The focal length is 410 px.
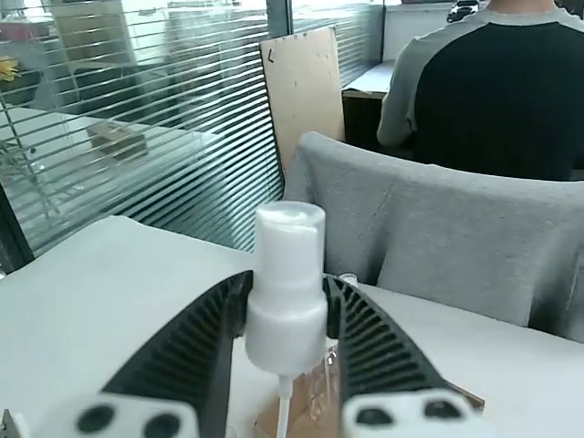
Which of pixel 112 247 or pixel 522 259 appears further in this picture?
pixel 112 247

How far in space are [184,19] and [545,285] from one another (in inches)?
39.58

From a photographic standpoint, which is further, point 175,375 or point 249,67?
point 249,67

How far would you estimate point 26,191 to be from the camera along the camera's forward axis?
0.81 m

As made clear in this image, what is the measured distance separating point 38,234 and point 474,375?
2.761 feet

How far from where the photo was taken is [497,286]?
20.74 inches

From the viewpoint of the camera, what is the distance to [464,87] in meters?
0.69

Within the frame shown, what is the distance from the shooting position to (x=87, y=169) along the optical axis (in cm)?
91.3

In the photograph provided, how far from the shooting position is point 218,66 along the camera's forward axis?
118.9cm

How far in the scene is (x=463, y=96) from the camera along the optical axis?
2.281 feet

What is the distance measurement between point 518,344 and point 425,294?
0.13m

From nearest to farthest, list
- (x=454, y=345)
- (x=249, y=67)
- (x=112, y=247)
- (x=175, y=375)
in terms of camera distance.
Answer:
(x=175, y=375) → (x=454, y=345) → (x=112, y=247) → (x=249, y=67)

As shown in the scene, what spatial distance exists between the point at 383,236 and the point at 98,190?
692mm

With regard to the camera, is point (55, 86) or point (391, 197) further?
point (55, 86)

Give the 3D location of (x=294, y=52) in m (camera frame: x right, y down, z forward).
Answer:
(-0.017, -0.455, 1.124)

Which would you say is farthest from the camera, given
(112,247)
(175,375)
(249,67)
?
(249,67)

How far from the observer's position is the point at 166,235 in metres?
0.73

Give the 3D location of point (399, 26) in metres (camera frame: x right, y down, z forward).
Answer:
(0.518, -1.010, 2.168)

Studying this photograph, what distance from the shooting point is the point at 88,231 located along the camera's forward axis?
74.4 cm

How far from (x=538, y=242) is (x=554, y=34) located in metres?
0.36

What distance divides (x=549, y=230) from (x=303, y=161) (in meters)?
0.32

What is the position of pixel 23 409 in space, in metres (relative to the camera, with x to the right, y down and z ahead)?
(-0.304, 0.208, 0.448)

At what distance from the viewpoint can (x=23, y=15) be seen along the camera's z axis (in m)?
0.75
